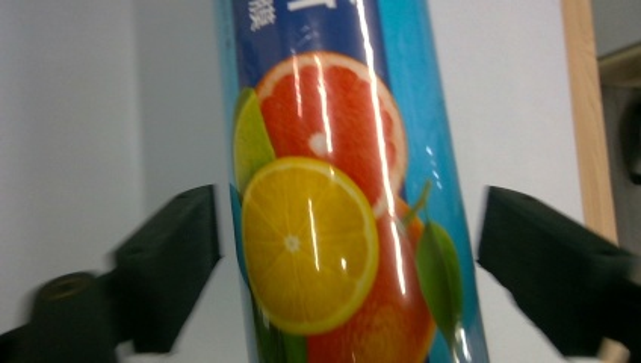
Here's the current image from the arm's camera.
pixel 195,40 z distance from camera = 21.2 cm
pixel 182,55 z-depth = 20.8 cm
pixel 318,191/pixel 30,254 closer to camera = Pixel 318,191
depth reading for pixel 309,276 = 7.5 cm
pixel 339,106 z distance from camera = 9.3 cm
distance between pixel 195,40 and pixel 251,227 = 17.9 cm
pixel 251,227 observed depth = 8.1 cm
